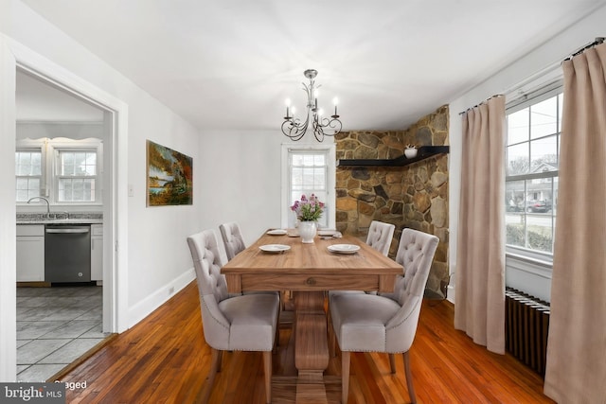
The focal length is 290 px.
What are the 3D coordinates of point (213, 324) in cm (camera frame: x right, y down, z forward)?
(-52, 72, 169)

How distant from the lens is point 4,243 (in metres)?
1.62

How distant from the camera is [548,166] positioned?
222 centimetres

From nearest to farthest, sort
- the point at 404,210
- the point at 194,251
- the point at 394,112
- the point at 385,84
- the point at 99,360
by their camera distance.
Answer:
the point at 194,251 → the point at 99,360 → the point at 385,84 → the point at 394,112 → the point at 404,210

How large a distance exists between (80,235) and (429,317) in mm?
4465

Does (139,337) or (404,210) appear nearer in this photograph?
(139,337)

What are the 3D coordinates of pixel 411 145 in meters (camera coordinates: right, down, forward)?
(1.46, -0.77, 3.88)

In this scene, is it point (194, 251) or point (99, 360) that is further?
point (99, 360)

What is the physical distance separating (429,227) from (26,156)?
5.96 metres

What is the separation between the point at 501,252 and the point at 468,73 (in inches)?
63.2

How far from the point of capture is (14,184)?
5.62 ft

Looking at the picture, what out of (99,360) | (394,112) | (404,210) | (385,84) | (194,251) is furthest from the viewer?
(404,210)

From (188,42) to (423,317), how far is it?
3285mm

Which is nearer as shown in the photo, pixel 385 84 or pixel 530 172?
pixel 530 172

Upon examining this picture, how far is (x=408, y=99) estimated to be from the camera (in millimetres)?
3309

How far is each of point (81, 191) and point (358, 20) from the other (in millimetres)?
4628

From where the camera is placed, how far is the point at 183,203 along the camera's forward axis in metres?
4.07

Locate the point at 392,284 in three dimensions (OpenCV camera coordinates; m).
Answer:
(0.49, 0.46, 1.59)

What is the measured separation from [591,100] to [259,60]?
2203 mm

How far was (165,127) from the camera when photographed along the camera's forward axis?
356cm

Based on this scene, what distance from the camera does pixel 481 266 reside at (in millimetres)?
2494

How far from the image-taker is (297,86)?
2904 millimetres

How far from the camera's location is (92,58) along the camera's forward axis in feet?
7.55
